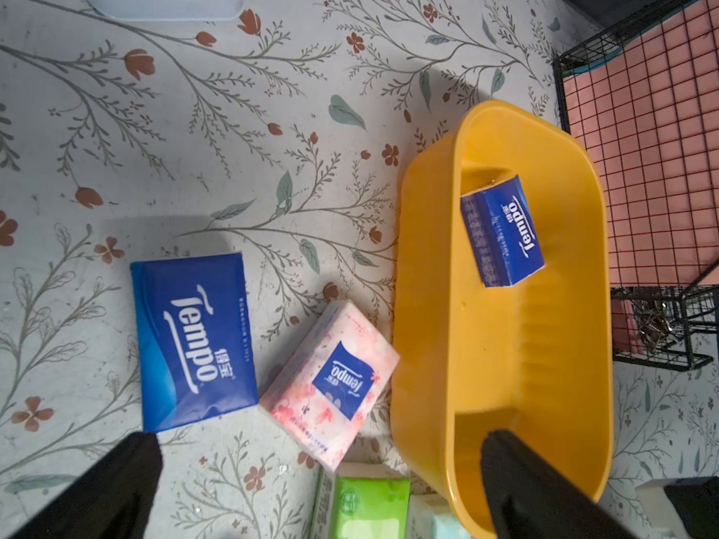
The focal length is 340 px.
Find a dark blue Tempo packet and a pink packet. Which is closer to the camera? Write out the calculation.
Dark blue Tempo packet: at (191, 297), depth: about 16.3 cm
Pink packet: at (320, 397), depth: about 18.7 cm
Depths: 16.3 < 18.7
Closer: dark blue Tempo packet
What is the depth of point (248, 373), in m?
0.172
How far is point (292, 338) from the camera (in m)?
0.214
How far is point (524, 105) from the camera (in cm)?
34.1
